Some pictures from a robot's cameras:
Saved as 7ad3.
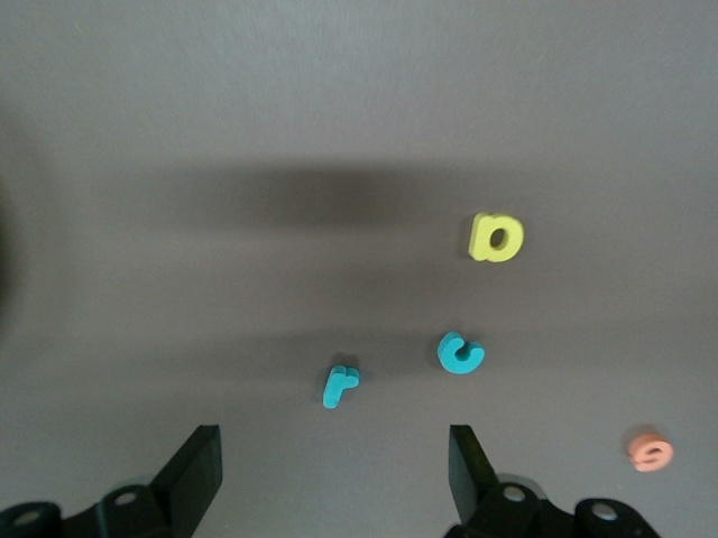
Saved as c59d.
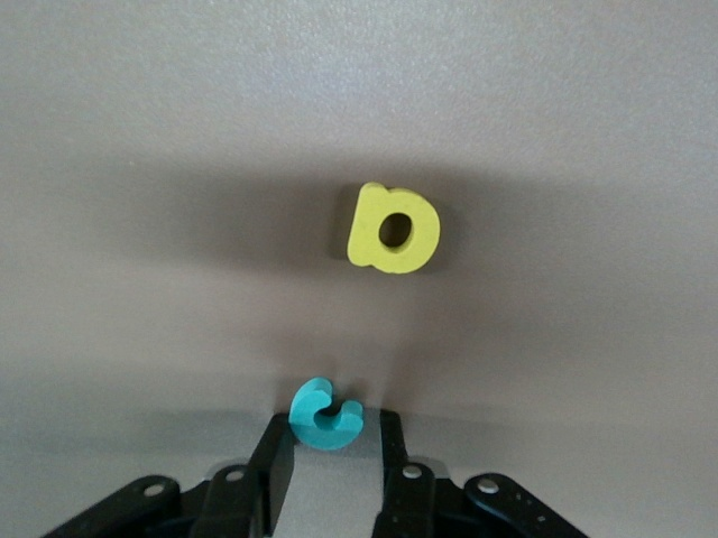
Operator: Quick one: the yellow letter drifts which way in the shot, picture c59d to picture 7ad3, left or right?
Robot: Right
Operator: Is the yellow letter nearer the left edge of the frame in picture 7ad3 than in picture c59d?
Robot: No
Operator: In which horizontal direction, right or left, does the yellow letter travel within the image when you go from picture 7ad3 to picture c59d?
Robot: Left
